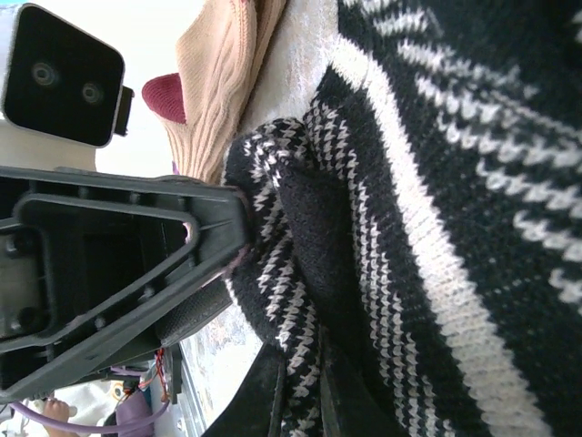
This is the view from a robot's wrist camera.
In the gripper's own frame, what is the left/right and up/down move toward the black-and-white striped fabric sock @ (441, 123) in centimeters?

2.5 centimeters right; 6.0 centimeters up

Range to the black-and-white striped fabric sock @ (441, 123) in centimeters?

roughly 6.4 centimeters

